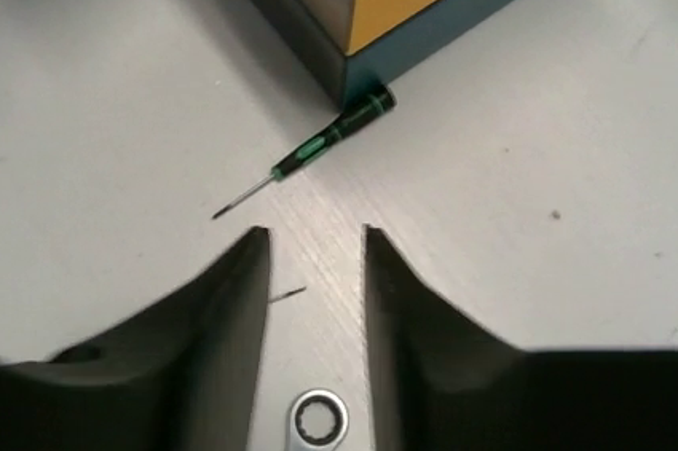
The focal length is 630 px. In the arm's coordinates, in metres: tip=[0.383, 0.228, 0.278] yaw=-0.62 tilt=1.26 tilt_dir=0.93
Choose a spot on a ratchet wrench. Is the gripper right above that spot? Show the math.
Ratchet wrench: pixel (313, 443)
Spot straight below the gripper: (303, 351)
Error right in the picture ≈ 0.008 m
Error up in the picture ≈ -0.054 m
Picture right, in the arm's axes = (cos(yaw), sin(yaw)) = (cos(-0.62), sin(-0.62)) = (0.814, -0.581)
Picture up, in the arm's axes = (-sin(yaw), cos(yaw)) = (0.581, 0.814)
Move = error right * picture right + error up * picture up = 0.008 * (0.814, -0.581) + (-0.054) * (0.581, 0.814) = (-0.025, -0.049) m
Target = tip + move = (0.383, 0.228) + (-0.025, -0.049) = (0.358, 0.179) m
Length of the move = sqrt((-0.025)^2 + (-0.049)^2) = 0.055 m
Lined up (within 0.02 m)? 0.055 >= 0.02, so no
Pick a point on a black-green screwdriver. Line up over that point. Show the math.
Black-green screwdriver: pixel (377, 104)
Spot straight below the gripper: (303, 351)
Error right in the picture ≈ 0.045 m
Error up in the picture ≈ 0.165 m
Picture right, in the arm's axes = (cos(yaw), sin(yaw)) = (cos(-0.62), sin(-0.62)) = (0.814, -0.581)
Picture up, in the arm's axes = (-sin(yaw), cos(yaw)) = (0.581, 0.814)
Move = error right * picture right + error up * picture up = 0.045 * (0.814, -0.581) + 0.165 * (0.581, 0.814) = (0.132, 0.108) m
Target = tip + move = (0.383, 0.228) + (0.132, 0.108) = (0.515, 0.336) m
Length of the move = sqrt(0.132^2 + 0.108^2) = 0.171 m
Lined up before the move (within 0.02 m)? 0.171 >= 0.02, so no
